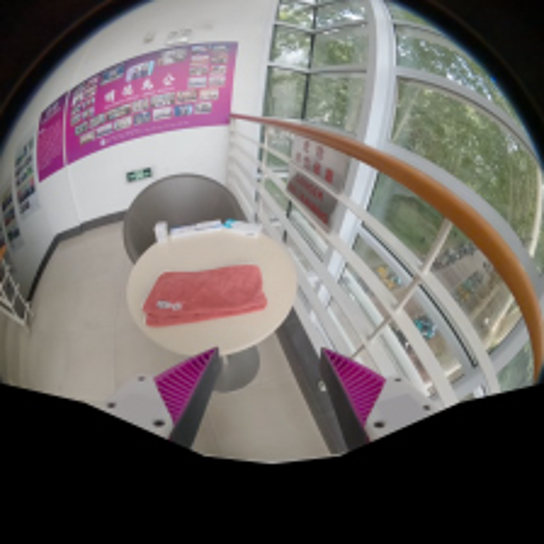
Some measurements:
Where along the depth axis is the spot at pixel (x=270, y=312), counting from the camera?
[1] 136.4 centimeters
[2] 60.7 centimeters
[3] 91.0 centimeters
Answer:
[2] 60.7 centimeters
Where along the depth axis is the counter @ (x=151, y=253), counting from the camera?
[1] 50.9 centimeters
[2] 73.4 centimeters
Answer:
[2] 73.4 centimeters
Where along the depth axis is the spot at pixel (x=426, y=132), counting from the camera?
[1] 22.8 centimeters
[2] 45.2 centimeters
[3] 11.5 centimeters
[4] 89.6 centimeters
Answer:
[4] 89.6 centimeters
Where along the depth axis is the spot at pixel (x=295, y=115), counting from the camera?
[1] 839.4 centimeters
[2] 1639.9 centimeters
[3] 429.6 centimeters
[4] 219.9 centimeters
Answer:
[4] 219.9 centimeters
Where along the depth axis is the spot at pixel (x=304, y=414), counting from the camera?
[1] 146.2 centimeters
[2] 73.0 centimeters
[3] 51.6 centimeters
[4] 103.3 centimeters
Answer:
[4] 103.3 centimeters
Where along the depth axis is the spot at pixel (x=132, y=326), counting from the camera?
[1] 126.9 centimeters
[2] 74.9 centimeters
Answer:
[1] 126.9 centimeters
